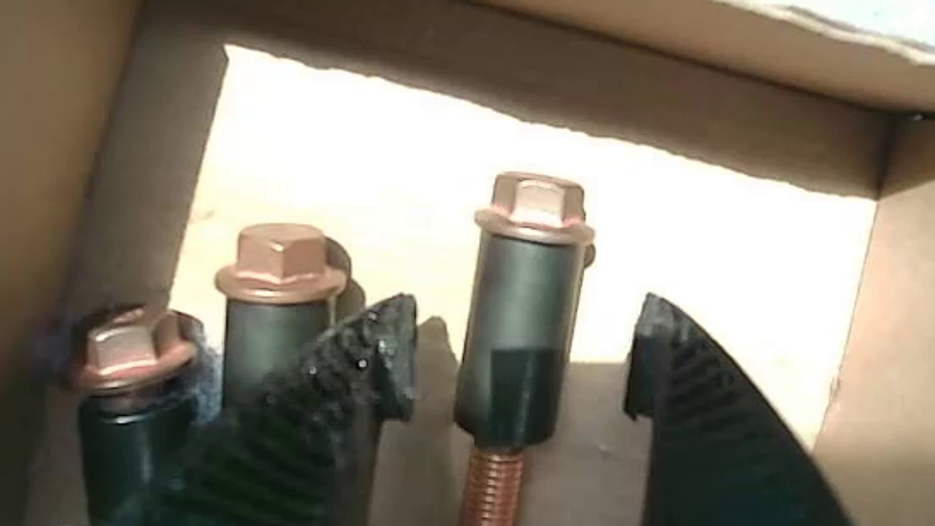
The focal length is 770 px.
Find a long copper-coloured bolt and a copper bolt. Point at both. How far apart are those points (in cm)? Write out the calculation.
Long copper-coloured bolt: pixel (535, 242), depth: about 12.2 cm
Copper bolt: pixel (492, 484), depth: about 13.1 cm
Offset in the image plane: about 4.2 cm
Depth offset = 13.1 - 12.2 = 0.9 cm
Straight-line distance = sqrt(offset in the image plane^2 + depth offset^2) = sqrt(4.2^2 + 0.9^2) = 4.3 cm
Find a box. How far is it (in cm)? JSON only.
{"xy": [184, 38], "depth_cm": 13.5}
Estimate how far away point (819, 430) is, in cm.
15.1
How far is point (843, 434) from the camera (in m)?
0.144
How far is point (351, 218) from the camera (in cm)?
14.0
